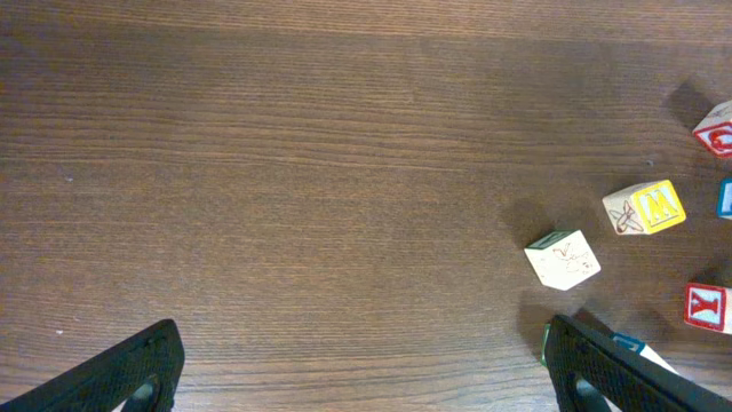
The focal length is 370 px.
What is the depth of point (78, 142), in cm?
27.6
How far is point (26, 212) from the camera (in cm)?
27.0
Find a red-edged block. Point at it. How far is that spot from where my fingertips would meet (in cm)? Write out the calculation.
Where the fingertips would meet: pixel (363, 338), depth ≈ 9.5 cm
Red-edged block: pixel (707, 315), depth ≈ 26.1 cm
Ahead = object depth − fingertip depth = 26.1 − 9.5 = 16.6 cm
Right of the fingertips ≈ 24.2 cm
Down from the fingertips ≈ 4.3 cm
Straight-line distance = √(ahead² + right² + down²) = √(16.6² + 24.2² + 4.3²) = 29.7 cm
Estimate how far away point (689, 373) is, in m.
0.273
